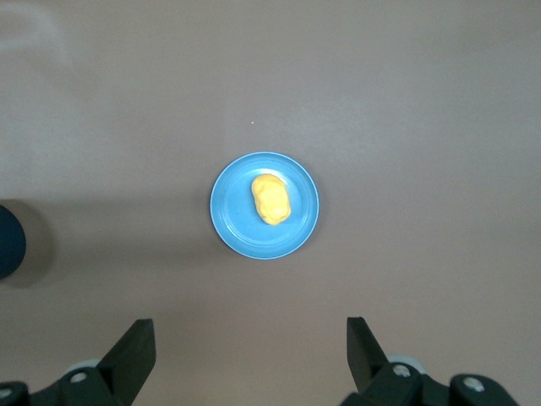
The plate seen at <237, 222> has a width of 197 millimeters.
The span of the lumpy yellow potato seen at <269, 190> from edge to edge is 58 millimeters.
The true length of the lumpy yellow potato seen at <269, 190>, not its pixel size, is 89 millimeters.
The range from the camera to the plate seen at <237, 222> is 618 millimeters.
